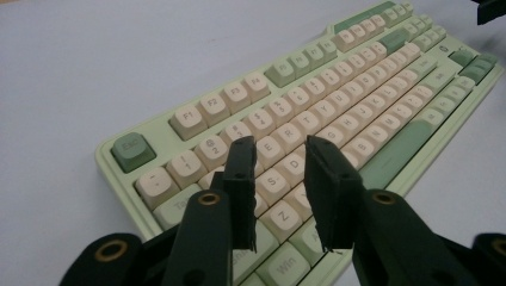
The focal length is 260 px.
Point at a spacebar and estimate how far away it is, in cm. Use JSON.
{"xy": [378, 172], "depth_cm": 16.5}
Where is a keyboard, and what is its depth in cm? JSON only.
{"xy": [380, 88], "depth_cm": 21.4}
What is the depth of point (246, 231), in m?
0.079
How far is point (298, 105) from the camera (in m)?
0.186
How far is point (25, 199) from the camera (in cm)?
15.9
